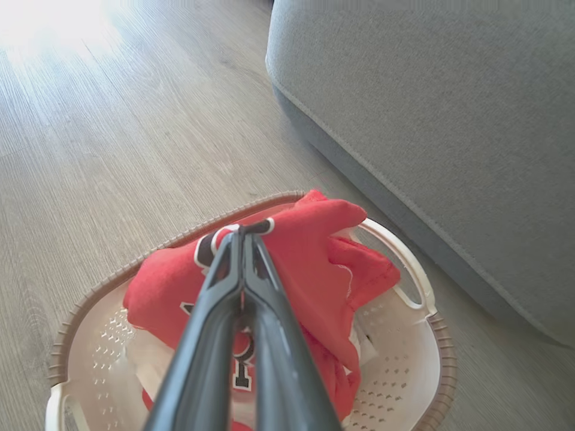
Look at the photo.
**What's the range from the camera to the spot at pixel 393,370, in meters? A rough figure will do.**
0.32 meters

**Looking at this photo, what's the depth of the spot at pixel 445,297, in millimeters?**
475 millimeters

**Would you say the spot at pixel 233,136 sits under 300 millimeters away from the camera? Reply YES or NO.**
NO

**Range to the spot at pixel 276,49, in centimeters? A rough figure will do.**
42 centimeters

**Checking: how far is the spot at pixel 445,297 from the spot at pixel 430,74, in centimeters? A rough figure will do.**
34 centimeters

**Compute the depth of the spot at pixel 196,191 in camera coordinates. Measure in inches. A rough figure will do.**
18 inches

